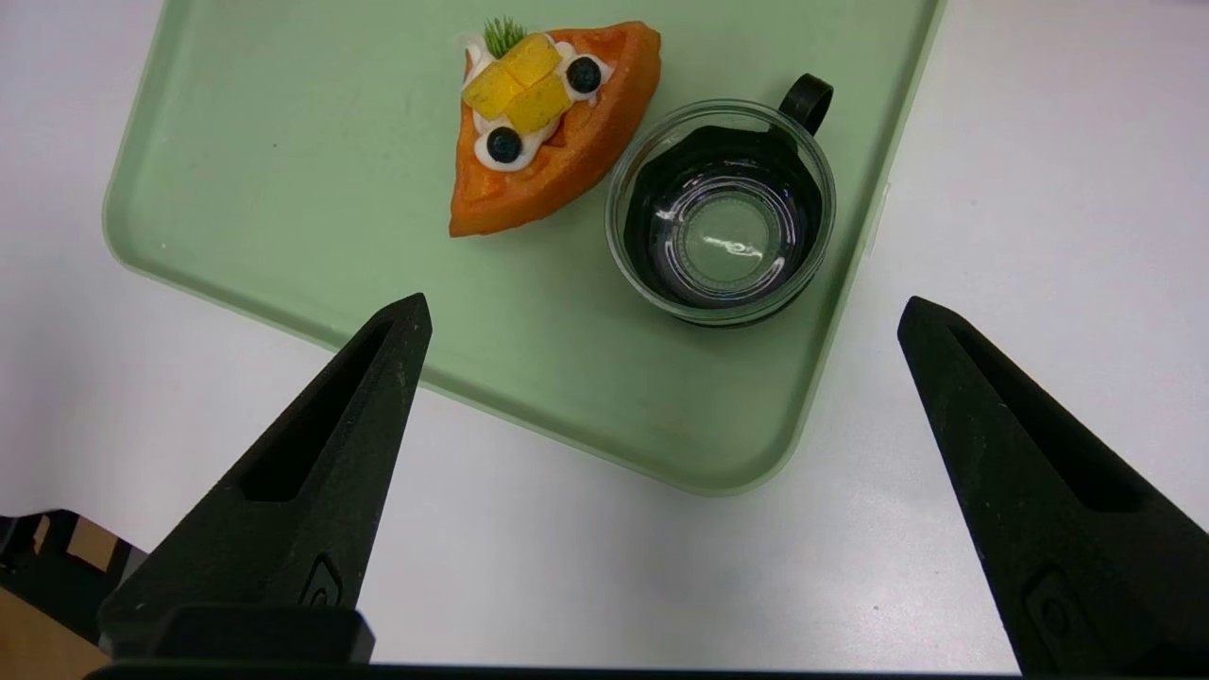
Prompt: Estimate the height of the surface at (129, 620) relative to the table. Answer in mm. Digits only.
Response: 210

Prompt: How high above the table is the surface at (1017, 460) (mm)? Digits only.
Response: 163

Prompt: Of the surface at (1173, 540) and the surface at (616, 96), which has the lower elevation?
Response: surface at (616, 96)

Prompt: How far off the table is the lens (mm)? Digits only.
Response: 256

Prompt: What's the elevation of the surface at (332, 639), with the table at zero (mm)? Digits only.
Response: 208

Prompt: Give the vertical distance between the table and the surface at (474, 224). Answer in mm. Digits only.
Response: 30

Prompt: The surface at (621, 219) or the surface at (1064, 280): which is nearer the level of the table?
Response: surface at (1064, 280)

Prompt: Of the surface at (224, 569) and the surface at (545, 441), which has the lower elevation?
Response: surface at (545, 441)

